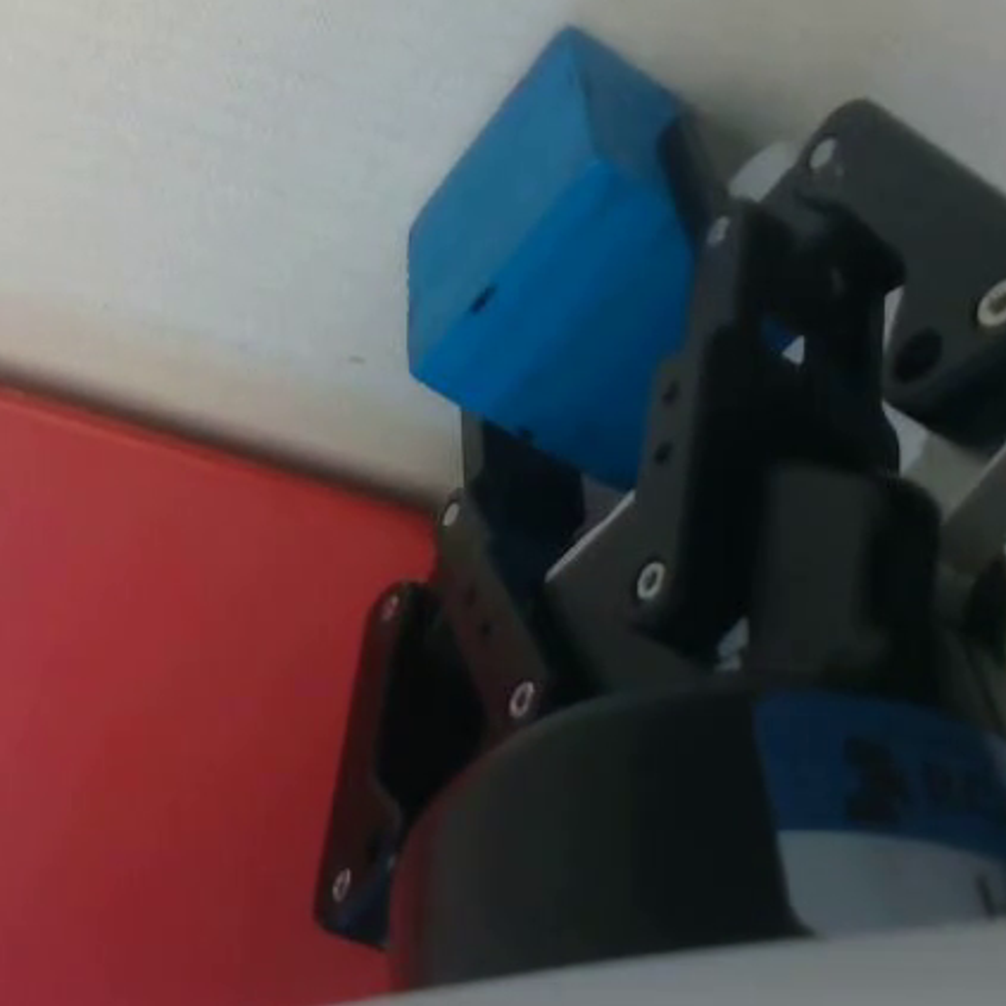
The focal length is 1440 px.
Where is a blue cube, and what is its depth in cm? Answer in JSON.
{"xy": [567, 286], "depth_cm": 21.9}
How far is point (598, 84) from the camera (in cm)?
23.2
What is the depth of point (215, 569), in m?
0.326
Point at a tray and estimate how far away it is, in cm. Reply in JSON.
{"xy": [8, 667], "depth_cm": 34.1}
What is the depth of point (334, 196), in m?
0.271
